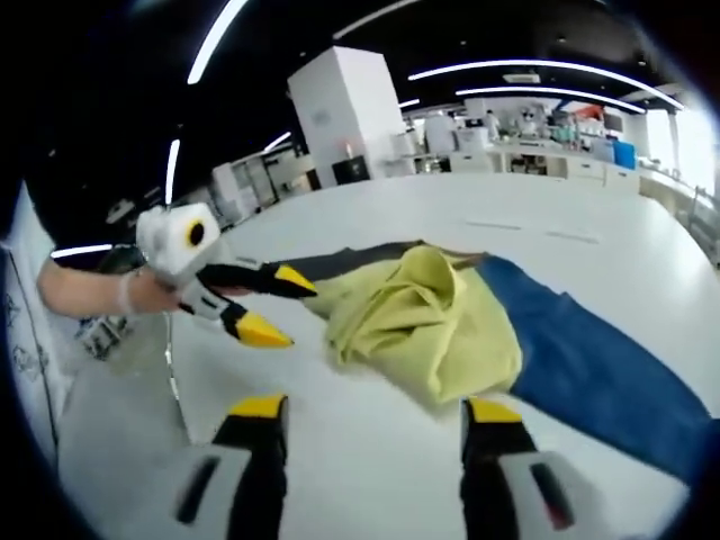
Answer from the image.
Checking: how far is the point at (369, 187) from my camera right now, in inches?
That's 42.1 inches.
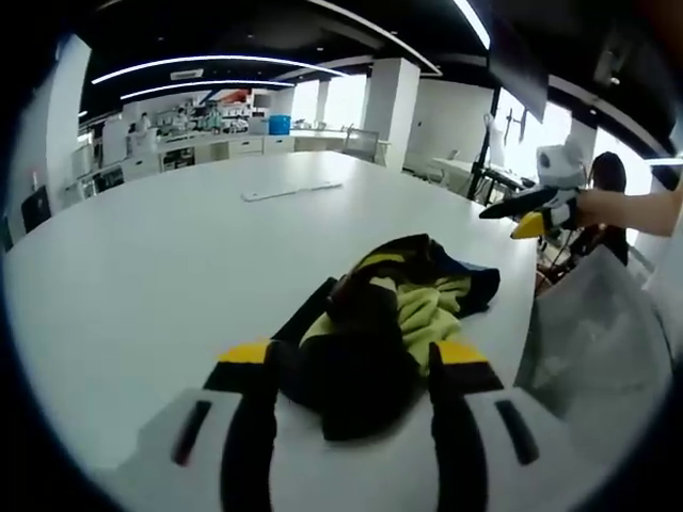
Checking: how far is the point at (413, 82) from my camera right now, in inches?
That's 145.0 inches.
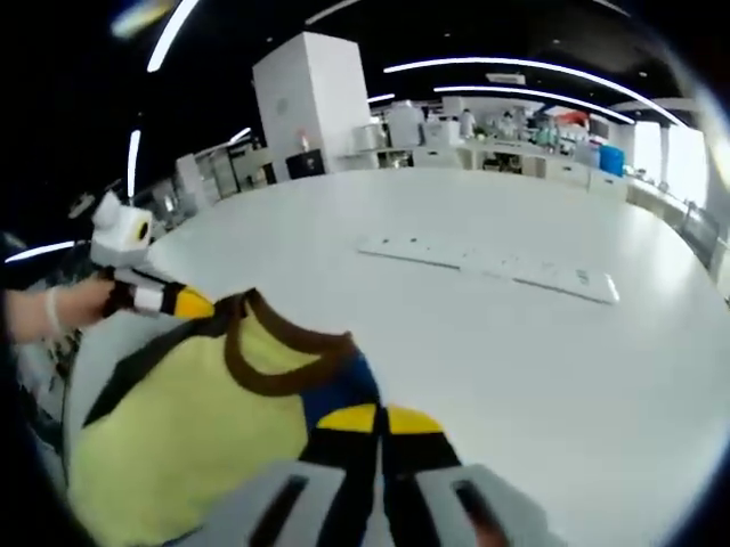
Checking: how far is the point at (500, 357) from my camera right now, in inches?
That's 5.5 inches.
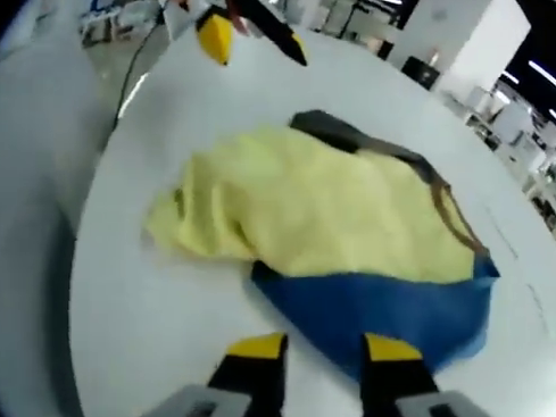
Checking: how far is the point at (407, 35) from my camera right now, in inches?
That's 82.5 inches.
